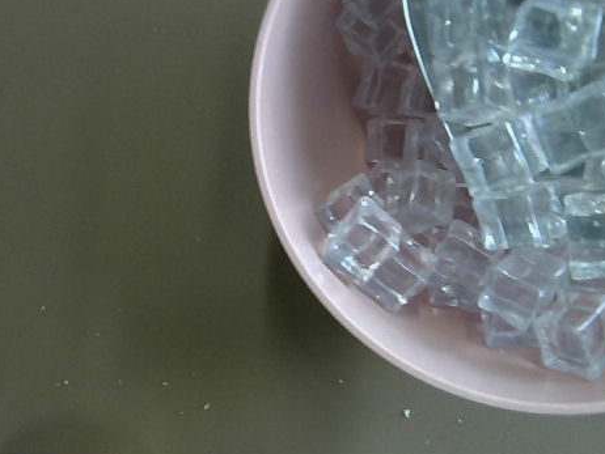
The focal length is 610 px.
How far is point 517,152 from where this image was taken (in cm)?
21.0

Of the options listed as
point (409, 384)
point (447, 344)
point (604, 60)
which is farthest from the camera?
point (409, 384)

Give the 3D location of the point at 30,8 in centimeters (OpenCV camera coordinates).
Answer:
(-14.4, -11.6, 32.0)

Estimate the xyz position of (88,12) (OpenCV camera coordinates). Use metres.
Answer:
(-0.112, -0.113, 0.318)

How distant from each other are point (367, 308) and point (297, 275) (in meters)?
0.081

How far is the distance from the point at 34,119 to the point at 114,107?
43 mm

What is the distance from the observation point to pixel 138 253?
0.313m

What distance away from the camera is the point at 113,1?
0.316 metres

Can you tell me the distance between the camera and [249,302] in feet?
1.009

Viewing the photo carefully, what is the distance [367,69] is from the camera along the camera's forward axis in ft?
0.904

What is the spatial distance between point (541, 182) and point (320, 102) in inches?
3.86

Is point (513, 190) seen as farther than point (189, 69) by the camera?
No

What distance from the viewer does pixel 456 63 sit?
21.3 cm

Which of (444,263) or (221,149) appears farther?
(221,149)

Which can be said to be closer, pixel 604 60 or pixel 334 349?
pixel 604 60

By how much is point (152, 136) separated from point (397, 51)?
0.135 meters

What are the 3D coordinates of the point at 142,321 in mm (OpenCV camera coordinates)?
(-82, 48, 312)

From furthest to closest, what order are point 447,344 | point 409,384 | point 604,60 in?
1. point 409,384
2. point 447,344
3. point 604,60

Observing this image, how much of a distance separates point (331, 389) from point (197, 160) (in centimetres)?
13.5

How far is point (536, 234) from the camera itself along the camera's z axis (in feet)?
0.704

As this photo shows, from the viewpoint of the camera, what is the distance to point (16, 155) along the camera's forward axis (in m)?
0.320

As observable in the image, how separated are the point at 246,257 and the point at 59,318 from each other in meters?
0.103

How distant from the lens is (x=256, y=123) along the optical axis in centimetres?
20.7
